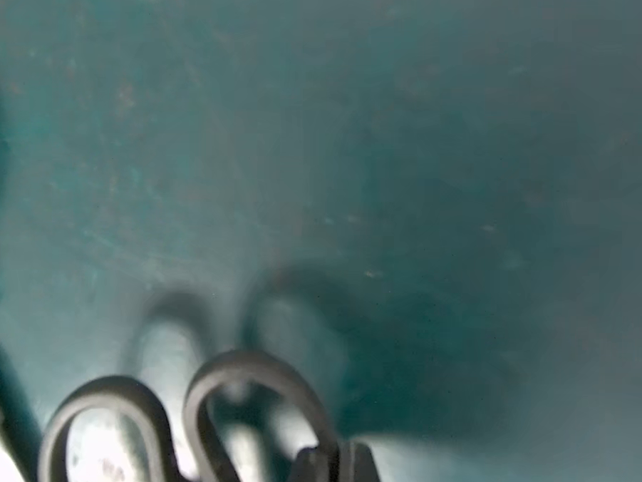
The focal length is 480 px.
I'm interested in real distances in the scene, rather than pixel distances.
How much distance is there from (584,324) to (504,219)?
0.03 metres

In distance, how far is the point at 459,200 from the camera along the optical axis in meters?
0.10

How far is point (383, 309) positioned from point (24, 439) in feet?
0.29

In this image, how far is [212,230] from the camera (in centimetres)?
10.2

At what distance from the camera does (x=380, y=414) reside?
0.11m

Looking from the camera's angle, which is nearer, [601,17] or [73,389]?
[601,17]

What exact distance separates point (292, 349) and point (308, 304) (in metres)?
0.01

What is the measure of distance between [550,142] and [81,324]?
10.6 cm

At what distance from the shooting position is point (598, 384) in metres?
0.10

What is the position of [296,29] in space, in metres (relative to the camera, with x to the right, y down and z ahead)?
(-0.005, -0.040, 0.094)

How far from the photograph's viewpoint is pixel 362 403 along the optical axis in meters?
0.11

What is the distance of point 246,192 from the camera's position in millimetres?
100

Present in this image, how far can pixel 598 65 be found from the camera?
0.09 meters

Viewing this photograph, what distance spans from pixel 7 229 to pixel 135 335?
0.119 feet

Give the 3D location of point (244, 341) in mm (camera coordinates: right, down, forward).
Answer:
(-17, 20, 106)

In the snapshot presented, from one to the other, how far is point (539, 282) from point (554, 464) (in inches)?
1.46

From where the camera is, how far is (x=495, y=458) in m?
0.11

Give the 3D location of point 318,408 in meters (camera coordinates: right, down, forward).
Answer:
(0.000, 0.031, 0.097)

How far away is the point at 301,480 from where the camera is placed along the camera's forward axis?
88 mm
